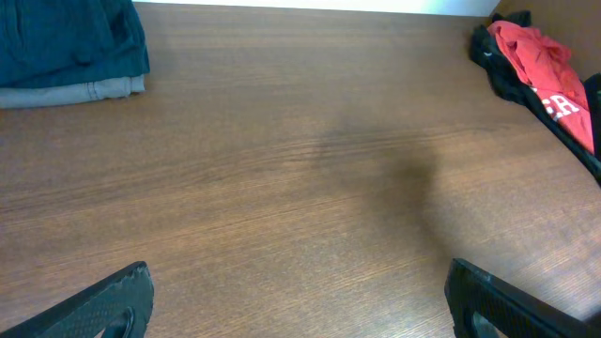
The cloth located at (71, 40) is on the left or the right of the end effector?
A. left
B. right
A.
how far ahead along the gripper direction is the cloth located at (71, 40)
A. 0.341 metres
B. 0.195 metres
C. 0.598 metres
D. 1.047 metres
A.
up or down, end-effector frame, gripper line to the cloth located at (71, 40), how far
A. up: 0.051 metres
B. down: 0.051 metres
A.
